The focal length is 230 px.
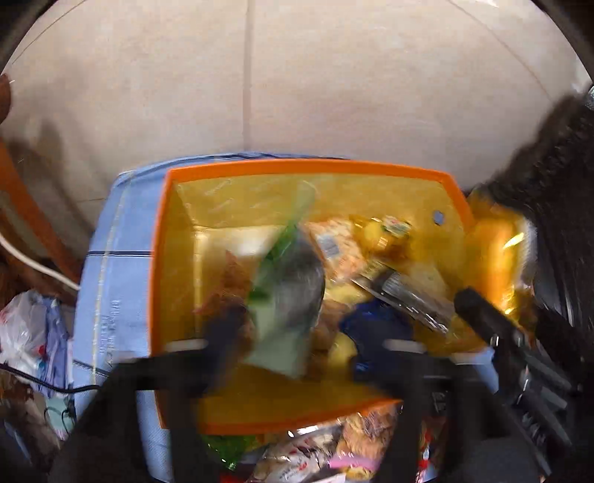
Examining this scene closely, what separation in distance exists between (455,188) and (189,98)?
35.4 centimetres

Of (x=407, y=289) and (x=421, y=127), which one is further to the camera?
(x=421, y=127)

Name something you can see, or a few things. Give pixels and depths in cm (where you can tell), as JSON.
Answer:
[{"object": "orange box", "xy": [160, 260], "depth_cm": 15.0}, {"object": "yellow packet", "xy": [498, 253]}, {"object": "green packet", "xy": [286, 297]}, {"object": "plastic bag", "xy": [22, 327]}, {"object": "wooden chair", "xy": [22, 208]}, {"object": "blue cloth", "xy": [111, 279], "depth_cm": 23.3}]

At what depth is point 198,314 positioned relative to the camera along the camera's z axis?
0.739 feet

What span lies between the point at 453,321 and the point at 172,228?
283mm

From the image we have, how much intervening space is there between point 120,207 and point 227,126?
0.210 m

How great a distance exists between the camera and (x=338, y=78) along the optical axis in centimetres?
20.6

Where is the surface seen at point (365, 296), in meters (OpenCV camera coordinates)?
(0.088, 0.063, 0.266)

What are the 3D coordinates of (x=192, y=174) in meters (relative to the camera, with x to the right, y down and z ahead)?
(-0.093, -0.065, 0.187)

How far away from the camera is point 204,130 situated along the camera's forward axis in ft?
0.864

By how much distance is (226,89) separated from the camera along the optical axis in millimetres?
214

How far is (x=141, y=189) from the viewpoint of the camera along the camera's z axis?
29.9cm

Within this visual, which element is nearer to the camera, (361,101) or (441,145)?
(361,101)

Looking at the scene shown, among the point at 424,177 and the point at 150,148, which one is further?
the point at 150,148

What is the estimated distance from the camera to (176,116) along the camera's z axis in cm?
23.6

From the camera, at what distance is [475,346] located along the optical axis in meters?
0.155

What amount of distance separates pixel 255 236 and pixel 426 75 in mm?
301

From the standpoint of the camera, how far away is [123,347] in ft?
0.652
